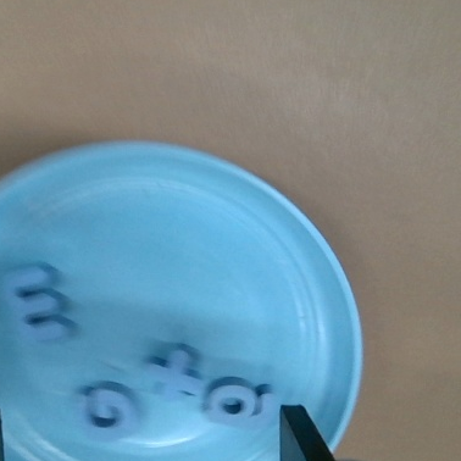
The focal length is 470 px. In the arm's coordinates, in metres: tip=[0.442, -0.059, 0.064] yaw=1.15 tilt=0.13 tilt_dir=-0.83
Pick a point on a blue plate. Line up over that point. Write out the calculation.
Blue plate: pixel (129, 296)
Where the gripper would land: (155, 336)
Offset right in the image ~ -0.012 m
Offset up in the image ~ 0.020 m
Image right, in the arm's axes = (cos(yaw), sin(yaw)) = (cos(1.15), sin(1.15)) = (0.408, 0.913)
Image up, in the arm's axes = (-sin(yaw), cos(yaw)) = (-0.913, 0.408)
Move = offset right * image right + offset up * image up = -0.012 * (0.408, 0.913) + 0.020 * (-0.913, 0.408) = (-0.023, -0.003) m
Goal = tip + move = (0.442, -0.059) + (-0.023, -0.003) = (0.419, -0.062) m
Length of the move = sqrt((-0.023)**2 + (-0.003)**2) = 0.023 m
Lined up before moving (within 0.02 m)? 0.023 >= 0.02, so no
